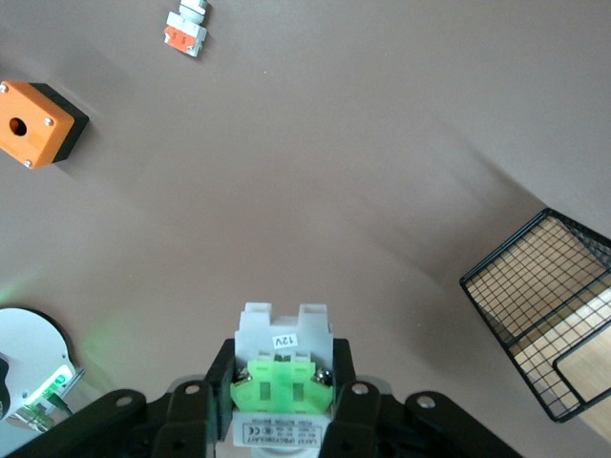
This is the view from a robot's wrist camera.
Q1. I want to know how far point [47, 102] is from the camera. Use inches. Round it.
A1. 18in

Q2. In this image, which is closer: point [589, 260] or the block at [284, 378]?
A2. the block at [284, 378]

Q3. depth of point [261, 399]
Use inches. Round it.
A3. 5in

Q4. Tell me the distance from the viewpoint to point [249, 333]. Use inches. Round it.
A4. 5in

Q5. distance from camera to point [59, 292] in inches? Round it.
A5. 23in

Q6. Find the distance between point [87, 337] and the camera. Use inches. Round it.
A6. 24in

